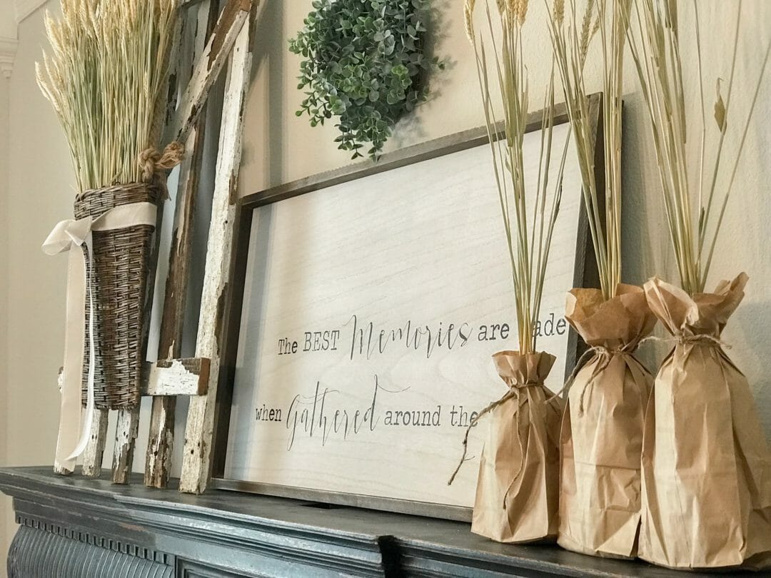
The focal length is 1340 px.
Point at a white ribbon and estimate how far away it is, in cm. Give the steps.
Location: (77, 318)
Edge pixels: (63, 466), (98, 217)
Apparent size = √((98 - 63)² + (466 - 217)²) = 251 px
True size ≈ 42.6 cm
Depth = focal length · true size / apparent size = 1340 · 42.6 / 251 = 227.4 cm
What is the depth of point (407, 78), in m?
1.838
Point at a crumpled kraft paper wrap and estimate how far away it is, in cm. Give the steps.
Location: (604, 425)
Edge pixels: (597, 555), (620, 285)
Apparent size = √((620 - 597)² + (555 - 285)²) = 271 px
True size ≈ 28.8 cm
Depth = focal length · true size / apparent size = 1340 · 28.8 / 271 = 142.4 cm
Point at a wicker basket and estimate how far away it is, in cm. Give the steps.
Location: (118, 296)
Edge pixels: (116, 408), (119, 185)
Apparent size = √((119 - 116)² + (408 - 185)²) = 223 px
True size ≈ 37.0 cm
Depth = focal length · true size / apparent size = 1340 · 37.0 / 223 = 222.3 cm
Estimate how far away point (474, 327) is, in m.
1.709
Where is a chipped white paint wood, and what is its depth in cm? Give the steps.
Location: (218, 265)
Edge pixels: (191, 492), (249, 18)
Apparent size = √((249 - 191)² + (492 - 18)²) = 478 px
True size ≈ 74.8 cm
Depth = focal length · true size / apparent size = 1340 · 74.8 / 478 = 209.7 cm
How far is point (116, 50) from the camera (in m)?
2.234
